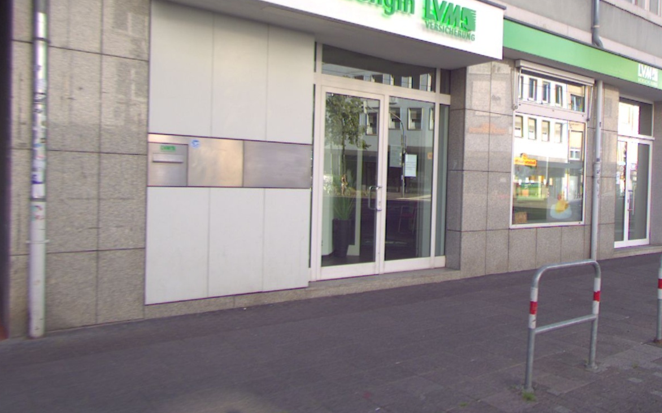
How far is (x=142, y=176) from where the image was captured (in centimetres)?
562

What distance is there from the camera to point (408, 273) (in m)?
7.47

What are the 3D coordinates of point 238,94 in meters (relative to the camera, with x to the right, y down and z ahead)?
(-0.95, -1.14, 6.09)

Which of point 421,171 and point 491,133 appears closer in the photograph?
point 491,133

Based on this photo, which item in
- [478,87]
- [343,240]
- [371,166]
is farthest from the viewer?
[371,166]

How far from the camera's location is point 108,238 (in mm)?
5511

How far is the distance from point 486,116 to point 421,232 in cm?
221

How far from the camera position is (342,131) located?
946 cm

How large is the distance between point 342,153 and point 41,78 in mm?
5167

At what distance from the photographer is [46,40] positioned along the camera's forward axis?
5.04 m

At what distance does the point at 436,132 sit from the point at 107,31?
14.5 feet

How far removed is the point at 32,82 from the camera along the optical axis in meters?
5.12

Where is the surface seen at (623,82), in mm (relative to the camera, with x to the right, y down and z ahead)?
(5644, -2312, 10116)

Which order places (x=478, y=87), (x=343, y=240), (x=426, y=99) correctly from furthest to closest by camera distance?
(x=343, y=240)
(x=426, y=99)
(x=478, y=87)

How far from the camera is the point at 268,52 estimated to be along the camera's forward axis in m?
6.25

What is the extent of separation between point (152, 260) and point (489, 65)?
5.37 meters

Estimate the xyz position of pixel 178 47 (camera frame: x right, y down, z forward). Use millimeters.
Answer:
(-1478, -1520, 5740)

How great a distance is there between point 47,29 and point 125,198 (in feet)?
5.03

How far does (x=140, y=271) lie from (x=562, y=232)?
6.89 metres

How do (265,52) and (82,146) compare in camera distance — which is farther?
(265,52)

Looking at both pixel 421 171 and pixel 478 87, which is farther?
pixel 421 171

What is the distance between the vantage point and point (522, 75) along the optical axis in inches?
387

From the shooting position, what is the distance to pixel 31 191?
514cm
